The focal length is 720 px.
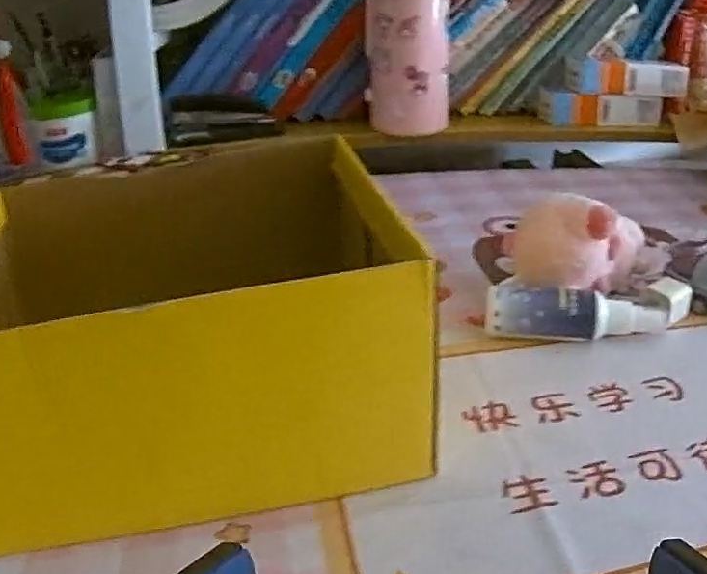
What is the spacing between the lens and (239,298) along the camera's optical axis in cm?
27.2

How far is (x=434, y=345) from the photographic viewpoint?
0.305m

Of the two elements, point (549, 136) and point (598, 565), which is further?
point (549, 136)

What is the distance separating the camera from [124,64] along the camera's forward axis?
2.251 ft

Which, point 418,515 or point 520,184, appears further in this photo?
point 520,184

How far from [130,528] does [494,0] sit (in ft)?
2.273

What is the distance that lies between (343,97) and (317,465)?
572 millimetres

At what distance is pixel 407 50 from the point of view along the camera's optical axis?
2.347ft

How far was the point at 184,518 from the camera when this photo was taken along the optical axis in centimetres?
31.3

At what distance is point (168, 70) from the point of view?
785 mm

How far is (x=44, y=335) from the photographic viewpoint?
260 mm

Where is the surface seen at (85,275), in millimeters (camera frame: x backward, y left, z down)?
(-464, 182, -11)

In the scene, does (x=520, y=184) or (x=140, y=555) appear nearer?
(x=140, y=555)

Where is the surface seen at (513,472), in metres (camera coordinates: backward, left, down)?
(-0.339, -0.078, 0.091)

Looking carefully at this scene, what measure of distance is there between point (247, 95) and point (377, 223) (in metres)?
0.493

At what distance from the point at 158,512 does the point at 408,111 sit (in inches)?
21.27

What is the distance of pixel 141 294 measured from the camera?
0.480 meters
